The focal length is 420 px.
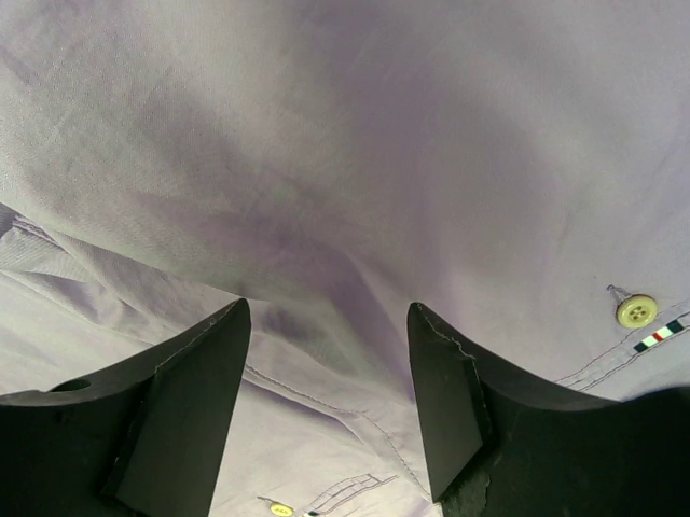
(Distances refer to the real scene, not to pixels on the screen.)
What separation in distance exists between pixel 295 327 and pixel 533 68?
0.126m

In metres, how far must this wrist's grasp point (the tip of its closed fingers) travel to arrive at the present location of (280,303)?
0.030

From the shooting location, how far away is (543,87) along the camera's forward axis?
12.7 cm

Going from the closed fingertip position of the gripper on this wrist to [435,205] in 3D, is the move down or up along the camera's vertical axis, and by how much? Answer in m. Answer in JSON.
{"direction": "up", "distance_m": 0.038}

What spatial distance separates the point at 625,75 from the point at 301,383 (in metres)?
0.168

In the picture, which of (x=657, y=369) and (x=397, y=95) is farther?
(x=657, y=369)

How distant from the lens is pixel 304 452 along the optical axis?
24.8 centimetres

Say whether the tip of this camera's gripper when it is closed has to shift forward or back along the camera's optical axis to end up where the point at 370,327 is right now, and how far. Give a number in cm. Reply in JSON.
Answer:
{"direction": "forward", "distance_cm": 3.1}

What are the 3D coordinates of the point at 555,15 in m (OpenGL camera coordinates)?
(0.059, 0.069, -0.116)

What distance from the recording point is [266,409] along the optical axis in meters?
0.223

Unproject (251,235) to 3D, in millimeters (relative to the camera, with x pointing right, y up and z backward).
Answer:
(-35, 11, -158)

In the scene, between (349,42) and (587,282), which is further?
(587,282)

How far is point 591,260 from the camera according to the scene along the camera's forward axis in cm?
16.0

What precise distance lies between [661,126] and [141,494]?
0.556 feet

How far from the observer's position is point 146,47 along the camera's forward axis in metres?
0.124

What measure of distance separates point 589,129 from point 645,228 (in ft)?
0.154

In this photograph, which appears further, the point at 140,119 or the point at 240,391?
the point at 240,391

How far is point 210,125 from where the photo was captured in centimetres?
13.8

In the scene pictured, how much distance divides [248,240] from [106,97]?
0.064 m

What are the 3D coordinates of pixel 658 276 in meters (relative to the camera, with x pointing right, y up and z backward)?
(0.122, -0.004, -0.162)

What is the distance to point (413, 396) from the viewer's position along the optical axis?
20.0cm

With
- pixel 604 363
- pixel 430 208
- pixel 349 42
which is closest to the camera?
pixel 349 42

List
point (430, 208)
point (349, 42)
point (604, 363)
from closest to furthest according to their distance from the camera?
point (349, 42) → point (430, 208) → point (604, 363)

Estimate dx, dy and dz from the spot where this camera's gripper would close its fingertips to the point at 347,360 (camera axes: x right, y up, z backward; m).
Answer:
(0.007, -0.026, -0.037)

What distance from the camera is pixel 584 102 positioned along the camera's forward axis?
12.9 cm

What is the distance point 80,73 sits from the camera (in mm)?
124

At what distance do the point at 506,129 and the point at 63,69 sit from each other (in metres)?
0.136
